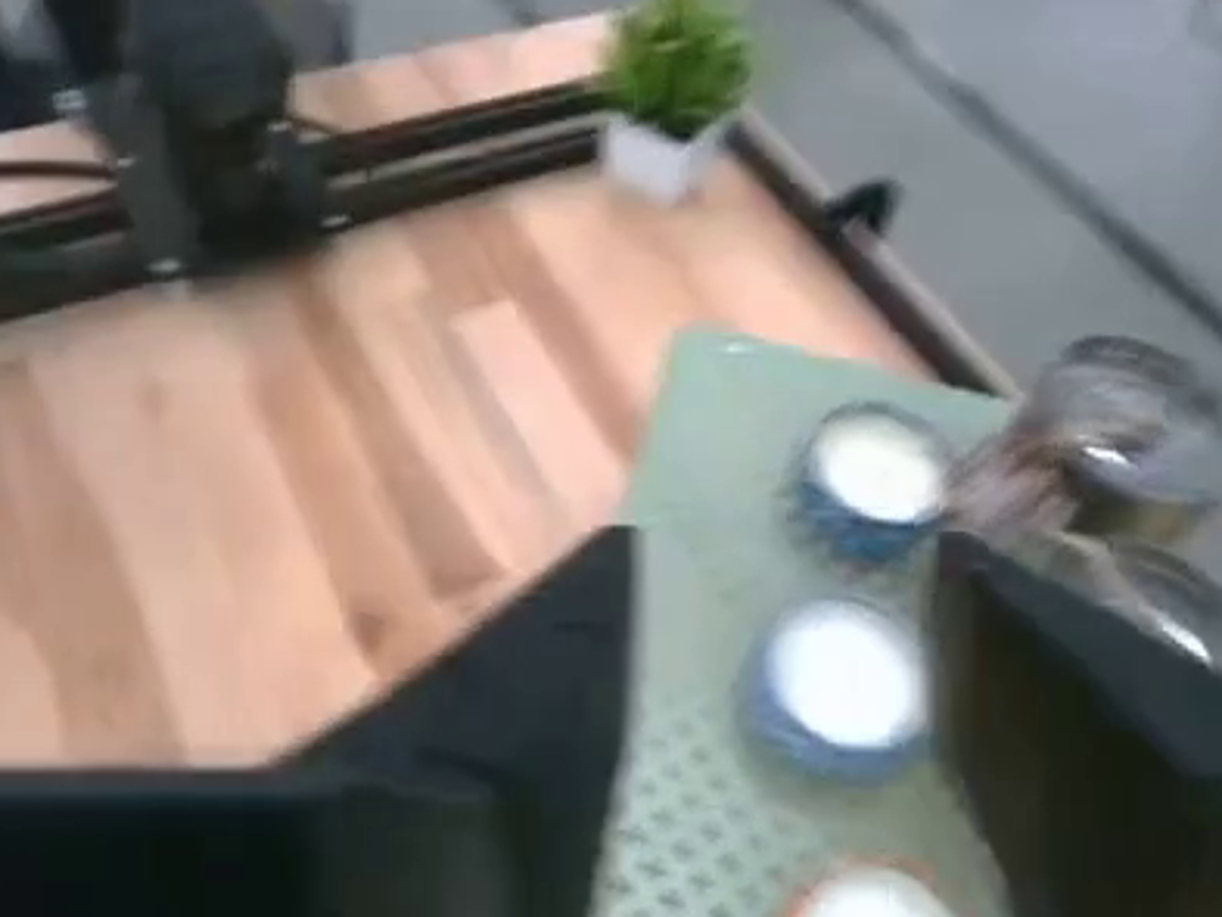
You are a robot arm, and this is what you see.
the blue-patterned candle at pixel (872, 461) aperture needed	5.7 centimeters
